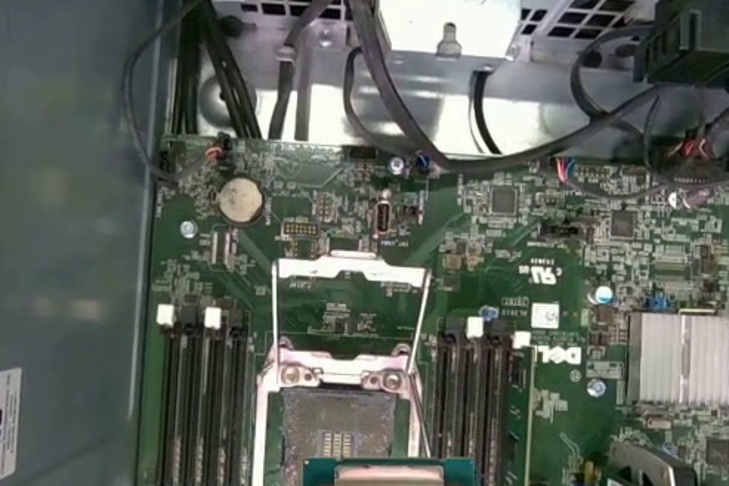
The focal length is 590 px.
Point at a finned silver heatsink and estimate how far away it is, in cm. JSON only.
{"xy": [682, 359], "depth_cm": 26.6}
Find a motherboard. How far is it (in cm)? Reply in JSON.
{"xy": [549, 381], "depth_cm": 27.6}
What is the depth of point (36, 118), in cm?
16.6
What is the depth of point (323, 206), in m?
0.27
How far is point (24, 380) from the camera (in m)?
0.17
